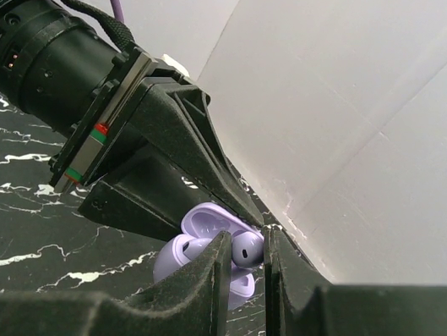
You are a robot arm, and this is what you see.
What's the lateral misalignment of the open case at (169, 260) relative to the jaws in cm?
3.4 to the left
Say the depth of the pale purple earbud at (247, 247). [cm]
14.8
